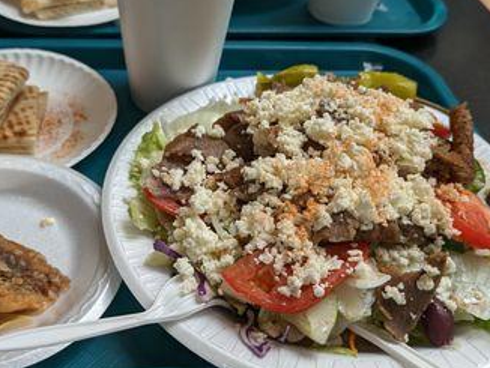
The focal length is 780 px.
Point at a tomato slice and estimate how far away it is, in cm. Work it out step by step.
Pixel: (266, 283)
Edges: (233, 290), (367, 254)
Size in the image = √((367 − 233)² + (290 − 254)²) = 139 px
Actual size ≈ 6.8 cm
Distance from the camera = focal length × actual size / size in the image = 780 × 6.8 / 139 = 38.2 cm
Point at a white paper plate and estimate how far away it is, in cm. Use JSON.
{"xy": [2, 211], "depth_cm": 44.5}
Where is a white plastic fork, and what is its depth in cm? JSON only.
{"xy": [96, 328], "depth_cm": 35.4}
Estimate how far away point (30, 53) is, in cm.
54.6
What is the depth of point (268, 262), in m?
0.385
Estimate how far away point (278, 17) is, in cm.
64.3
